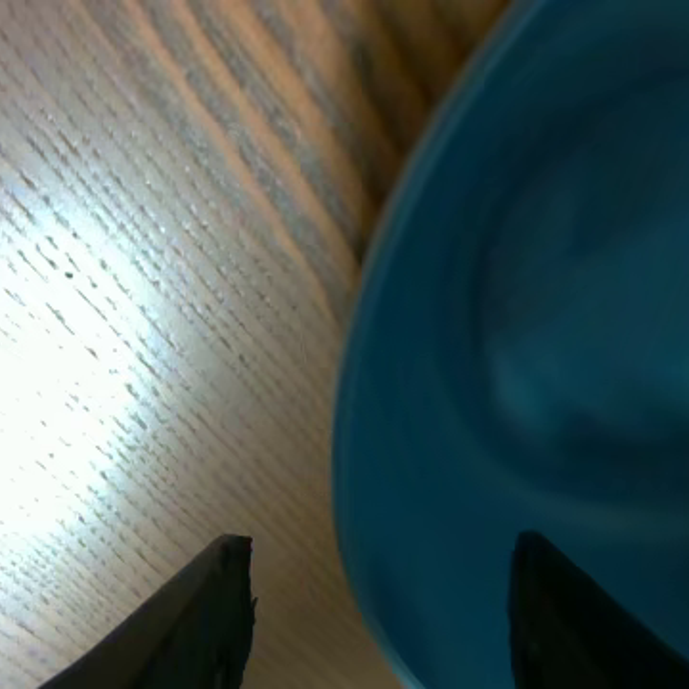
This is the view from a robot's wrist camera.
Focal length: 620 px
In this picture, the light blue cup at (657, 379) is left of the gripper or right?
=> Compared with the jaws, the light blue cup at (657, 379) is off to the right.
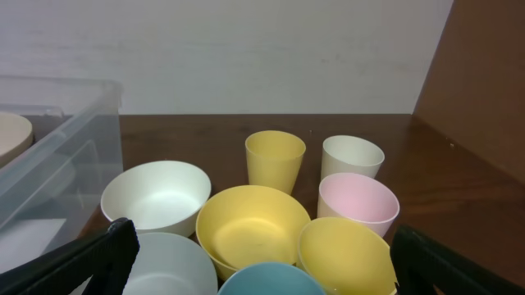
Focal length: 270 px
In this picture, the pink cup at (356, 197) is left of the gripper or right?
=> Compared with the jaws, the pink cup at (356, 197) is off to the right.
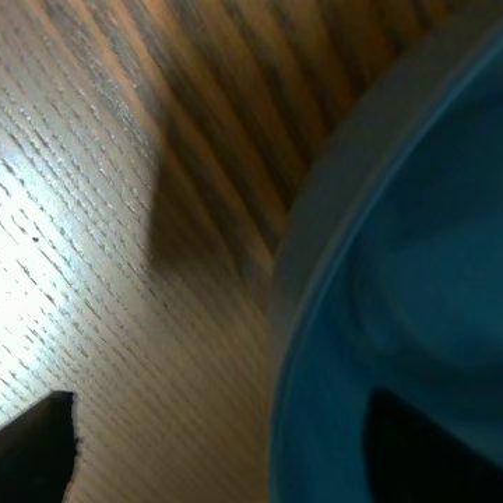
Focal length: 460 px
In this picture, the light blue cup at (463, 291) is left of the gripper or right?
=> Compared with the jaws, the light blue cup at (463, 291) is off to the right.
